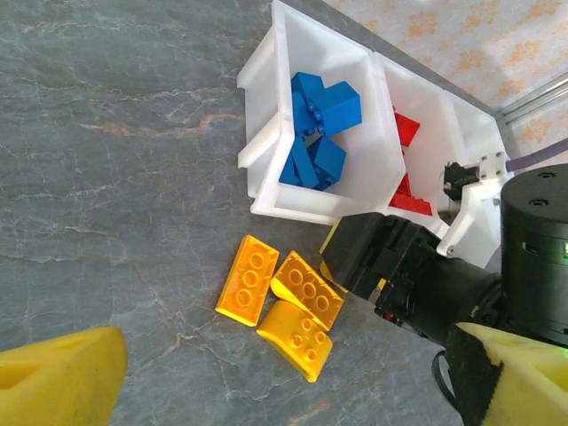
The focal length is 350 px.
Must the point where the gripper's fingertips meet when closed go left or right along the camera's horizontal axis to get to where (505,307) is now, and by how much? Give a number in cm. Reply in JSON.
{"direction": "right", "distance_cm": 11.0}

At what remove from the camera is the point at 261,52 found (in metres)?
0.306

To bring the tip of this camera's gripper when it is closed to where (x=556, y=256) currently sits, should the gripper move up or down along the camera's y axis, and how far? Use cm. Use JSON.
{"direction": "up", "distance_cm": 1.9}

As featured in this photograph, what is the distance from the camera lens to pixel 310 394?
0.278m

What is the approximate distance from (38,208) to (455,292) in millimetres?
261

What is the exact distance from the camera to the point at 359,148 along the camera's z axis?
1.117 ft

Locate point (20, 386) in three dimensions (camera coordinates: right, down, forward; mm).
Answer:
(-47, 31, 63)

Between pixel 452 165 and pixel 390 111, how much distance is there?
0.332 feet

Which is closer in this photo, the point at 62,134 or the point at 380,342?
the point at 62,134

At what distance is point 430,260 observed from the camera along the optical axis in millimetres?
227

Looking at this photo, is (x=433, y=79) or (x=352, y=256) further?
(x=433, y=79)

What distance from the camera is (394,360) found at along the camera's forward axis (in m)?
0.338

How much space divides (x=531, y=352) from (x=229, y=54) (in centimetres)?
36.1

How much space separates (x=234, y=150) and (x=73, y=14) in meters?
0.167

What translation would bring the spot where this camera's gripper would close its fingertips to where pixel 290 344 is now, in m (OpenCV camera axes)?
(0.007, 0.063, 0.168)

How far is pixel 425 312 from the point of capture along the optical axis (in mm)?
214

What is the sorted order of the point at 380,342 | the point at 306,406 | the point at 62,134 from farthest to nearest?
the point at 380,342 > the point at 306,406 > the point at 62,134

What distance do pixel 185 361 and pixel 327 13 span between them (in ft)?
1.586

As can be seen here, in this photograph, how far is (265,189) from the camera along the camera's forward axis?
0.266 metres

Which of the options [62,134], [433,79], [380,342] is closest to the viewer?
[62,134]

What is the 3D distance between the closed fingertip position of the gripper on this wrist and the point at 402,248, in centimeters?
15.1

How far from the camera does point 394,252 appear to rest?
22.6 centimetres

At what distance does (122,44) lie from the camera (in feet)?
0.961

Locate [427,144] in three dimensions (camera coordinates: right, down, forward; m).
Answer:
(0.179, -0.084, 0.421)

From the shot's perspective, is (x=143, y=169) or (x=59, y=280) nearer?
(x=59, y=280)

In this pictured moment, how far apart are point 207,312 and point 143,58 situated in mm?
222

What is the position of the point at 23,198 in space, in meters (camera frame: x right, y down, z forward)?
(-0.161, -0.010, 0.217)
